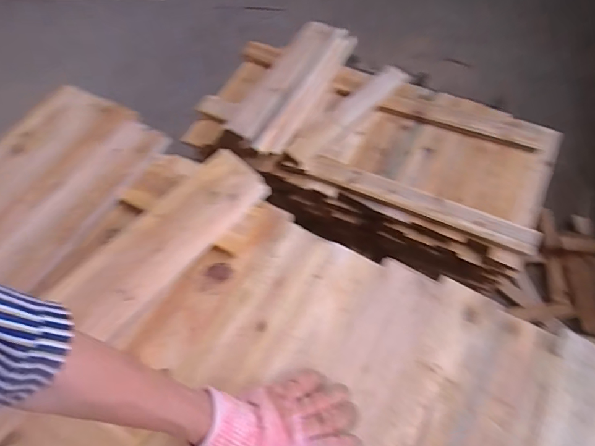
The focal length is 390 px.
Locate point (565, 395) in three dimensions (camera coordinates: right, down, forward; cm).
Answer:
(32.5, 20.9, 46.9)

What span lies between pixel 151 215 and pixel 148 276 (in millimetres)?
92

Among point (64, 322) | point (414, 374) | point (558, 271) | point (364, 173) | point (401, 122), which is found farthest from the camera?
point (558, 271)

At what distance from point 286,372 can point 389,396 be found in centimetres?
13.0

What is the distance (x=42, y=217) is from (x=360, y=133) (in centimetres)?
86.2

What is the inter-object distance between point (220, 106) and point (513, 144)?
0.88 metres

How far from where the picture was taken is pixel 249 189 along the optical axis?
22.74 inches

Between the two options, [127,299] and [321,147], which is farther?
[321,147]

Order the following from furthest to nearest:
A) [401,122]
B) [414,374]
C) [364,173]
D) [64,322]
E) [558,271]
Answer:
[558,271]
[401,122]
[364,173]
[414,374]
[64,322]

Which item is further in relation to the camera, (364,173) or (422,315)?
(364,173)

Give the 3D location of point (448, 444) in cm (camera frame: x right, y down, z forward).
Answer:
(17.5, 25.8, 44.9)

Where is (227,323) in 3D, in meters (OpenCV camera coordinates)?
(-0.095, 0.138, 0.529)

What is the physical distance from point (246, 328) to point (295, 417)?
0.13 meters

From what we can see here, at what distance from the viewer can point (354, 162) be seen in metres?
1.12

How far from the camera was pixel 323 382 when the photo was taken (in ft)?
1.55

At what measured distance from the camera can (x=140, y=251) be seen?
517mm

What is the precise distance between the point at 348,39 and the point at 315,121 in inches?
12.27

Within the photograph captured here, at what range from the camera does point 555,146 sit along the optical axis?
43.25 inches

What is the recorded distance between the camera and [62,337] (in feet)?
0.98

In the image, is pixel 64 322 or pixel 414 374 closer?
pixel 64 322

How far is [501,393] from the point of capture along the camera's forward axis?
0.48 metres

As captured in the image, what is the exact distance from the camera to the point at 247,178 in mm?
583

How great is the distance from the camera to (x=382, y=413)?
0.47 meters
